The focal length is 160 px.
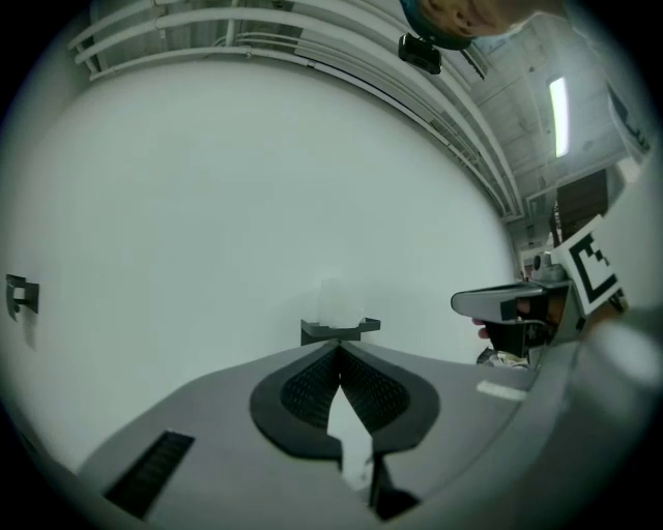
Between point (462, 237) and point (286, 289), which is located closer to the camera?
point (286, 289)

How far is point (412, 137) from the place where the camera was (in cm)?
90.1

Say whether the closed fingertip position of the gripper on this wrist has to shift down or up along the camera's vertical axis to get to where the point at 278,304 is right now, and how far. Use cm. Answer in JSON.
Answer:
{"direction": "down", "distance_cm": 4.3}

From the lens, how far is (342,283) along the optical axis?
1.418ft

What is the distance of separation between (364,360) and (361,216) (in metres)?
0.488

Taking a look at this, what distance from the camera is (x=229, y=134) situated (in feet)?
1.226

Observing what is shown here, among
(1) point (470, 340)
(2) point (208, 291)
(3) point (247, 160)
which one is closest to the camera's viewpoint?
(2) point (208, 291)

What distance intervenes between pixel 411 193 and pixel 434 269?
0.385 meters

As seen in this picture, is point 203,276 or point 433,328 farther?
point 433,328

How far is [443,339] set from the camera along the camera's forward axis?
0.593 metres

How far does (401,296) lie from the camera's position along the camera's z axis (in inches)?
20.44

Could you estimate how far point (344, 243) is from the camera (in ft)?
1.514

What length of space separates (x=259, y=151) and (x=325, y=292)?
0.483m

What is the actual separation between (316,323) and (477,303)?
0.312 metres

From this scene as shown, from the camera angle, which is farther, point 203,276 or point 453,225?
point 453,225

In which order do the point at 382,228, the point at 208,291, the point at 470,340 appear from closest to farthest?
the point at 208,291
the point at 382,228
the point at 470,340

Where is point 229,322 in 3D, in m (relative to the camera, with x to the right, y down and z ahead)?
(-0.230, 0.130, 0.299)

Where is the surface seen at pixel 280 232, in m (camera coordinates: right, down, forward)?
(-0.136, -0.083, 0.389)

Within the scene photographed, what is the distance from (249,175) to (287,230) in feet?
0.670

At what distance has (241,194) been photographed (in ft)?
1.194

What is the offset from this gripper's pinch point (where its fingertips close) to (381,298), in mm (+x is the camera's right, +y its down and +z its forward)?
(148, 57, 371)

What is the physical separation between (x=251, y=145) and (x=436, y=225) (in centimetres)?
88.9

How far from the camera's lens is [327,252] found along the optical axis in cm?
43.4

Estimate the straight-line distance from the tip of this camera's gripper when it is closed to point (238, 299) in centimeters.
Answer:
30.5

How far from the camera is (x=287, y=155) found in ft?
1.459

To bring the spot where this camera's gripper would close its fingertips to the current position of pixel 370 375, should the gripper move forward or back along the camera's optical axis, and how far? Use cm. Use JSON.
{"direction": "back", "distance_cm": 3.8}

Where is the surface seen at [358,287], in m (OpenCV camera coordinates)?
(0.076, 0.068, 0.452)
